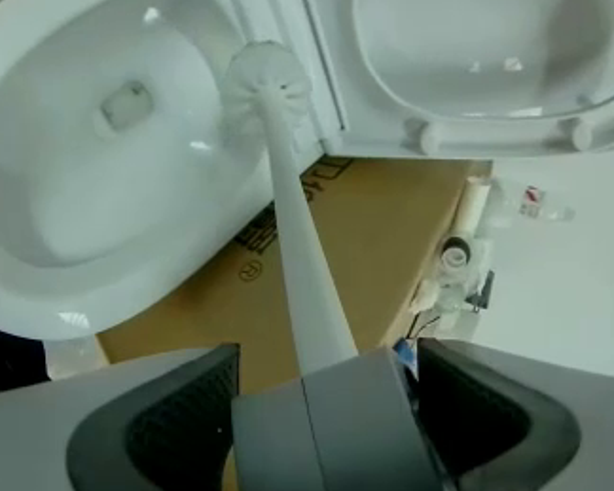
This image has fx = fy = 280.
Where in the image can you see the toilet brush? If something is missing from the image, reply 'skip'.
column 300, row 260
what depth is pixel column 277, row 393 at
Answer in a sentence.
In this image, the depth of pixel column 277, row 393 is roughly 0.10 metres.
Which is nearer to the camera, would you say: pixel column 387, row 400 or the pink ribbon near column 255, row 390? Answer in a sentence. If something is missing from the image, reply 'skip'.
skip
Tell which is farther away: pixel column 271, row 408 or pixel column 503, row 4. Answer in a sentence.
Comparing pixel column 503, row 4 and pixel column 271, row 408, the more distant object is pixel column 503, row 4.
